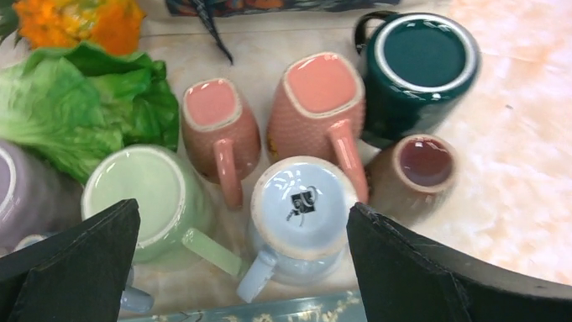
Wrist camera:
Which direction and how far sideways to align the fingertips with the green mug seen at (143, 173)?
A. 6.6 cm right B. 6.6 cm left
B.

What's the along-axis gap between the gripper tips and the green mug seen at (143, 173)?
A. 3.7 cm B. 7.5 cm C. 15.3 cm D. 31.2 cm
B.

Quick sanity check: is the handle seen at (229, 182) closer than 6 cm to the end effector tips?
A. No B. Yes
A.

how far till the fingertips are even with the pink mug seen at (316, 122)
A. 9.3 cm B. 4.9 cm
A.

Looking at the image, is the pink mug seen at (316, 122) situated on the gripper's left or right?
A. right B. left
A.

